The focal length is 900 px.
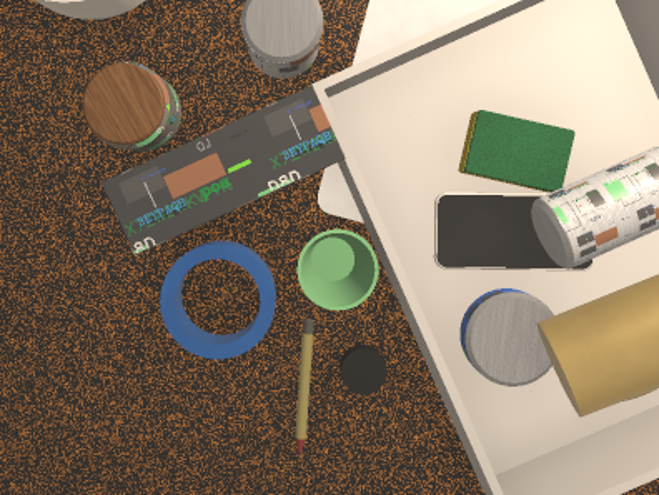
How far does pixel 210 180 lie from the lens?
631mm

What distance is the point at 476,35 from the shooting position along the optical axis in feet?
2.720

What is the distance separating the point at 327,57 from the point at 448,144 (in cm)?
13.8

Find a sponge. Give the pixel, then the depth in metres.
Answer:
[516, 150], 0.804 metres

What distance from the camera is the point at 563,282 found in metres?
0.850

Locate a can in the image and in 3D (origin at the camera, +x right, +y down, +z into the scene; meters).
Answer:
(282, 27), at (-0.038, -0.174, 0.704)

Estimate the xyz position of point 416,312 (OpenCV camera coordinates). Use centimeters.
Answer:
(7.0, 5.2, 72.8)

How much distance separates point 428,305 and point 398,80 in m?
0.211

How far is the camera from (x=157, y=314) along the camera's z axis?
84.0cm

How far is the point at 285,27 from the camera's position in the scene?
2.311 feet

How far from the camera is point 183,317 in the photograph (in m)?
0.820

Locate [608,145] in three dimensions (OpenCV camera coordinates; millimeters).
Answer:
(256, -94, 842)

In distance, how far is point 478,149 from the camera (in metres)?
0.802

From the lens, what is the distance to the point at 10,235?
0.828 m
